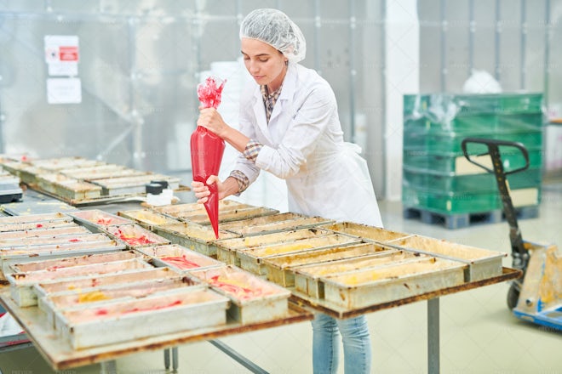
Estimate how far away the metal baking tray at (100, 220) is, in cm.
266.4
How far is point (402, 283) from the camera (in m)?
1.80
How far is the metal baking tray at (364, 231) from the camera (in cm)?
237.5
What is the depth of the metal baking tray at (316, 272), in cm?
191.7
